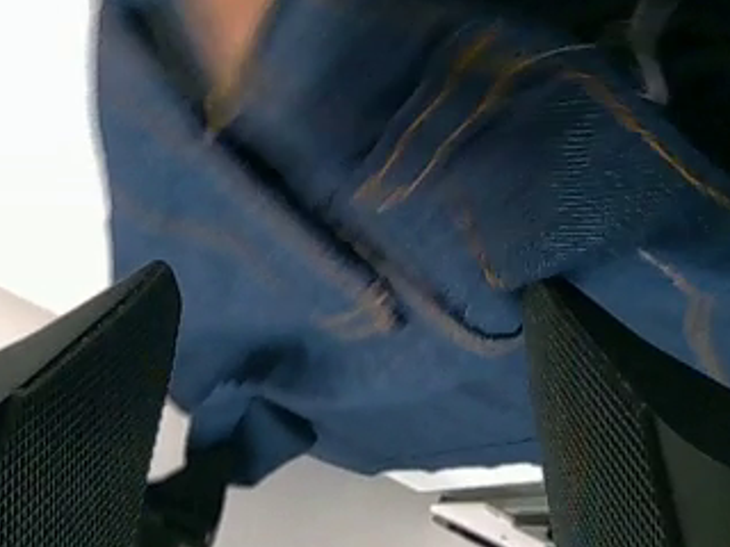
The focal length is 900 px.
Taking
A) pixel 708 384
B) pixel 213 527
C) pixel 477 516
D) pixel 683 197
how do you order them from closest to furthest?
pixel 708 384 → pixel 683 197 → pixel 213 527 → pixel 477 516

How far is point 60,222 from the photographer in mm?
543

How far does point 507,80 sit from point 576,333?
45mm

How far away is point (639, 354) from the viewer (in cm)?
10.3

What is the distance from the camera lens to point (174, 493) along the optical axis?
78.4 centimetres

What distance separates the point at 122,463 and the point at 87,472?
1.4 centimetres

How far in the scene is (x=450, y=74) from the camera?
14.3cm

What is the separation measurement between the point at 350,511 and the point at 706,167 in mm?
920

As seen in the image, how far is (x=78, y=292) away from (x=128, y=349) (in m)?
0.660

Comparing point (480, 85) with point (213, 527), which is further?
point (213, 527)

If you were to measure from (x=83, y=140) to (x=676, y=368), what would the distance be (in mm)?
325

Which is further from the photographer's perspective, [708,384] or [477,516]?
[477,516]

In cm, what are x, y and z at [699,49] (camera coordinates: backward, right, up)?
(-15.3, 5.9, 4.0)

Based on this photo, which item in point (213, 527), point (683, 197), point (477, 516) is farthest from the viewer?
point (477, 516)

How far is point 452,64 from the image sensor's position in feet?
0.465

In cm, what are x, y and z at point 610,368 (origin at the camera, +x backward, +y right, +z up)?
(-9.9, 2.7, -1.0)

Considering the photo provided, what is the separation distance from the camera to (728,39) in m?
0.152

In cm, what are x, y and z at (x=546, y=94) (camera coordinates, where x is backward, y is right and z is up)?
(-13.4, 2.8, 2.7)

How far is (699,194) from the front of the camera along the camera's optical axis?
0.446 ft

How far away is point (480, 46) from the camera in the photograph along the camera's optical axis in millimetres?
136

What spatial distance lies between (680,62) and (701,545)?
10.6 cm

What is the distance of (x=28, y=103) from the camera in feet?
1.193
